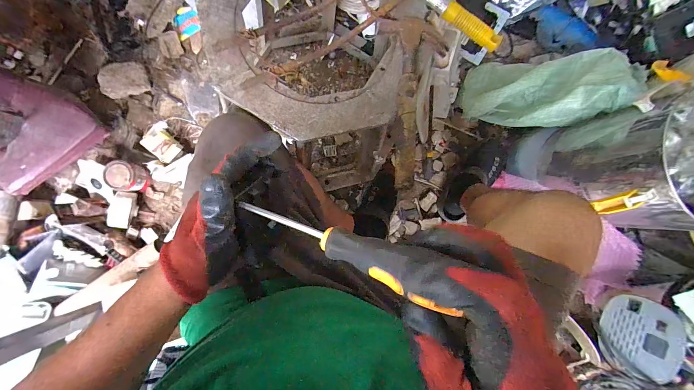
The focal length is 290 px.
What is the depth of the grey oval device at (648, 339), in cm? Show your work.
Edge pixels: (643, 297), (643, 379)
Actual size ~ 20.2 cm
Apparent size = 379 - 297 = 82 px
Distance = focal length * actual size / apparent size = 290 * 20.2 / 82 = 71.4 cm
